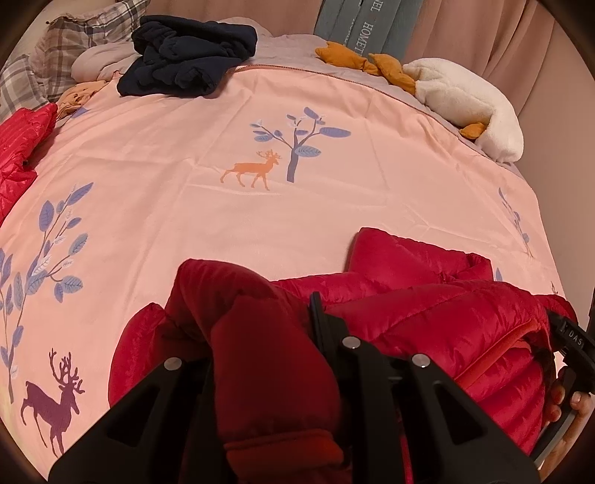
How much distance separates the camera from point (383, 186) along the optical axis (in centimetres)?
29.1

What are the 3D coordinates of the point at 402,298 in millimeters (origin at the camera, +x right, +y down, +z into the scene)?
(71, 37, 136)

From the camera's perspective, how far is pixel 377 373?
0.208 ft

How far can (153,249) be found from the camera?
171mm

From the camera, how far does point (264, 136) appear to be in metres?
0.301

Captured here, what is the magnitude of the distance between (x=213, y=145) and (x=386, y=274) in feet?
0.838

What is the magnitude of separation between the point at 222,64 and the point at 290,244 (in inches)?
15.14

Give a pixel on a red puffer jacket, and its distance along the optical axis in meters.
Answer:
[427, 309], 0.130 meters

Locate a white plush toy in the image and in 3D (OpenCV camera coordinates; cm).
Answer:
(465, 100), at (48.4, -40.1, 41.9)

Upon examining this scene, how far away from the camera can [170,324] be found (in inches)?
4.19

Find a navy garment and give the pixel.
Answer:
(185, 56)

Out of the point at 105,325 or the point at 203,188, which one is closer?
the point at 105,325

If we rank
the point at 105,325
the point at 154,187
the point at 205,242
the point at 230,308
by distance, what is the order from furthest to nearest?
the point at 154,187 > the point at 205,242 > the point at 105,325 > the point at 230,308

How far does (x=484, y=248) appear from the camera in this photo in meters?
0.278

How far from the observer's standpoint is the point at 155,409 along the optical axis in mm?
44

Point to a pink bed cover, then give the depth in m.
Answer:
[185, 167], 0.234 m

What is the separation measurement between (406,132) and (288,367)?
19.87 inches

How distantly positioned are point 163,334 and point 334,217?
0.622 ft

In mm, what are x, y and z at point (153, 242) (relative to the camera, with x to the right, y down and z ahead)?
(-125, 0, 174)

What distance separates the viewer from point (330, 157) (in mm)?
303

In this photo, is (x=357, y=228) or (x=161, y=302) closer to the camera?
(x=161, y=302)
